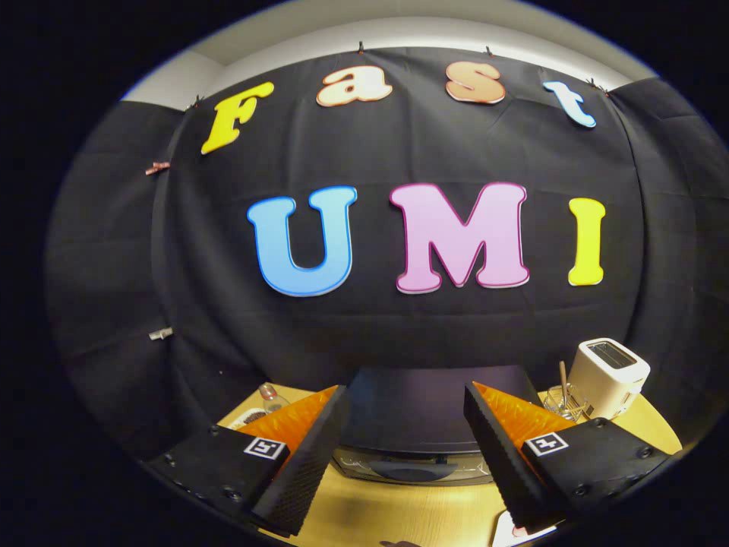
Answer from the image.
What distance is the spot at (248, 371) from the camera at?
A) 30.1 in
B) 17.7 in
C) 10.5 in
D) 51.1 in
A)
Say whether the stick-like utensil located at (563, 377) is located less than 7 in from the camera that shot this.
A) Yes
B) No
B)
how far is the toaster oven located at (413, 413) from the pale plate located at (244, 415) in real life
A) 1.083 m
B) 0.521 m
B)
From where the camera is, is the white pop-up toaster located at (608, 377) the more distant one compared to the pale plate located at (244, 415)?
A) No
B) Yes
A)
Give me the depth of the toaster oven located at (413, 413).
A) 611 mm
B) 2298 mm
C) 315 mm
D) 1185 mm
C)
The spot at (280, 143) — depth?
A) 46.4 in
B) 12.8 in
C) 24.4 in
C)
